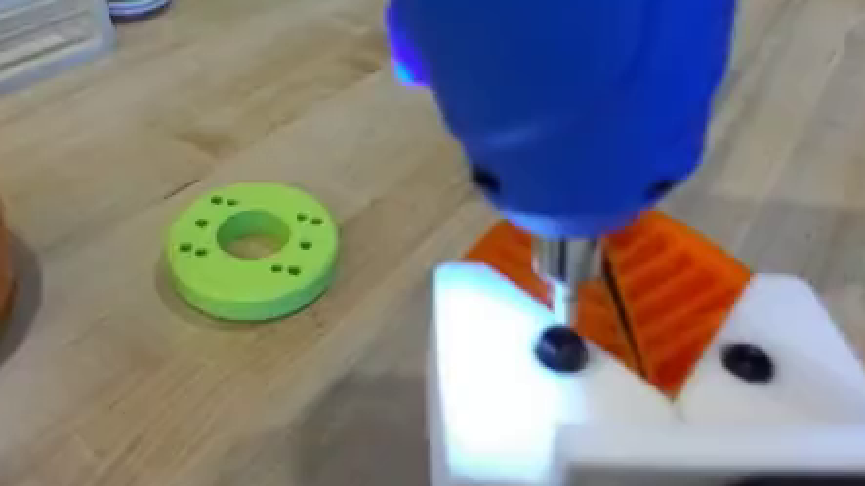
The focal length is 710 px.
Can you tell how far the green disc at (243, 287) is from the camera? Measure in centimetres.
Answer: 34.5
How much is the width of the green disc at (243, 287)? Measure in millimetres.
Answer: 85
